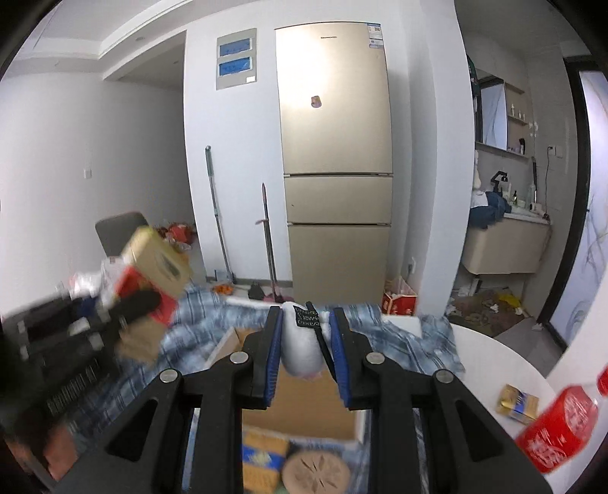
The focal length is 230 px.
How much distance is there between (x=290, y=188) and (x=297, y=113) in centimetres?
37.2

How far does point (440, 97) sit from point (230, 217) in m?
1.648

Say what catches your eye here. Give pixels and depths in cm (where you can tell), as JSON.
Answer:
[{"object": "white soft pouch", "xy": [302, 350], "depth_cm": 10.2}, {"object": "small gold-and-blue packet", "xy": [519, 403]}, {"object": "red bottle", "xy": [559, 426]}]

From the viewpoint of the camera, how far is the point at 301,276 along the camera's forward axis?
4.234 ft

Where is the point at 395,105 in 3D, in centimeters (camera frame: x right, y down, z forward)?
(62.6, -100.0, 125.8)

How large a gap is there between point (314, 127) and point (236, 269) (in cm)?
138.1

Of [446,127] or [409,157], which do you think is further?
[409,157]

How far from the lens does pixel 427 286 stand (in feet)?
4.207

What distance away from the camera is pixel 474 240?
3.679 feet

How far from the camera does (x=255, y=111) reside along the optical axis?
1.396 meters

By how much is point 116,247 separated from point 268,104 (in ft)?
4.292

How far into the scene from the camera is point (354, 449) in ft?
0.709

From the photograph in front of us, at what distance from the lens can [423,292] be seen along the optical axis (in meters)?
1.305

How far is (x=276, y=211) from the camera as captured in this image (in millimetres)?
1681

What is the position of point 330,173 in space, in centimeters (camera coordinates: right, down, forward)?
(12.9, -37.5, 103.8)

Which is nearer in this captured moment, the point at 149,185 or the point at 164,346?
the point at 164,346

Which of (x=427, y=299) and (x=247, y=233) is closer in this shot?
(x=427, y=299)

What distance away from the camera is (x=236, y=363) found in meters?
0.071
